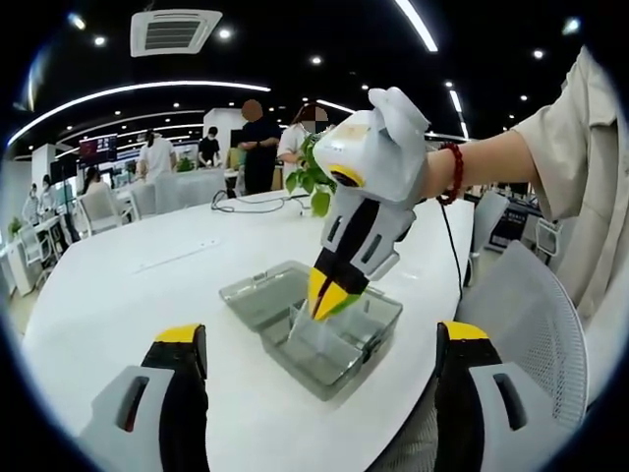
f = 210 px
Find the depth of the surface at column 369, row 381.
Approximately 0.19 m.
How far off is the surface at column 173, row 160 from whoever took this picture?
Approximately 1.84 m.
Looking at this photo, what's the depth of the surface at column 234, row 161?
Approximately 3.54 m.
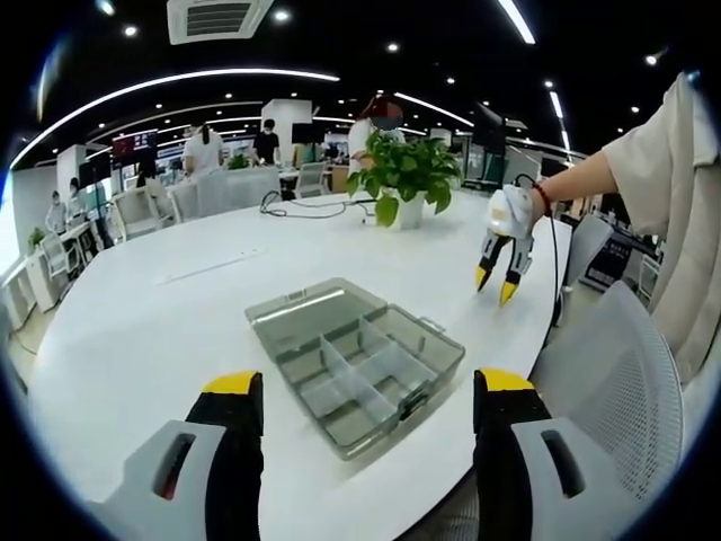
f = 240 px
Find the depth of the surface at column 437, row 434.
Approximately 0.18 m.
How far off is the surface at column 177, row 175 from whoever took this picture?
Approximately 4.06 m.
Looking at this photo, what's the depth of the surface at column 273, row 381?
Approximately 0.23 m.
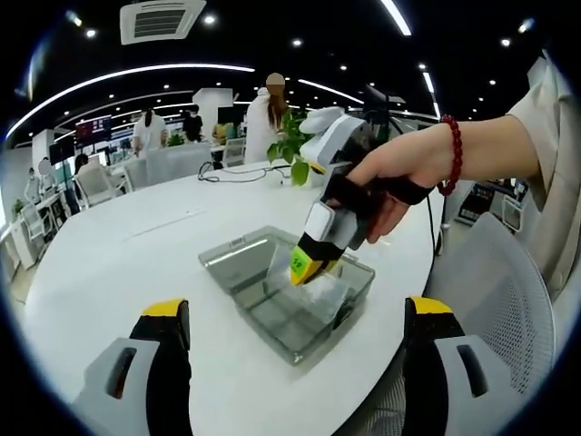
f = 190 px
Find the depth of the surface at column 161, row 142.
Approximately 1.76 m.
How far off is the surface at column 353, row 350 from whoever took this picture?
Approximately 0.18 m.
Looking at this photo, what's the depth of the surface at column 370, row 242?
Approximately 0.19 m.
